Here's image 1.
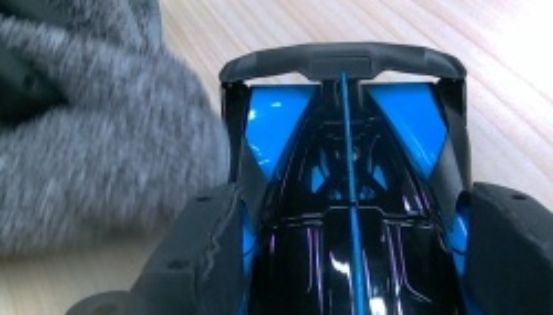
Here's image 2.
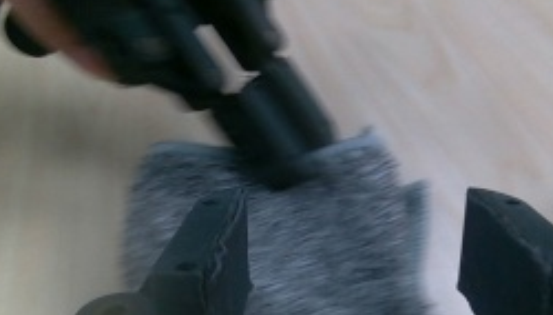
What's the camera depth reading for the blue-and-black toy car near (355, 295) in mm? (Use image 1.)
82

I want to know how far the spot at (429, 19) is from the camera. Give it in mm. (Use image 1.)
203

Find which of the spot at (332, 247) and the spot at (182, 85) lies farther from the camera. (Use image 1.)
spot at (182, 85)

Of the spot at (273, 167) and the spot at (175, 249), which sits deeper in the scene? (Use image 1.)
spot at (273, 167)

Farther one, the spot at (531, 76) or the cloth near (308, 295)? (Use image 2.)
spot at (531, 76)

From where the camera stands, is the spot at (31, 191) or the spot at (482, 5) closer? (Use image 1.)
spot at (31, 191)

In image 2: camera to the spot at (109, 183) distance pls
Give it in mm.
229

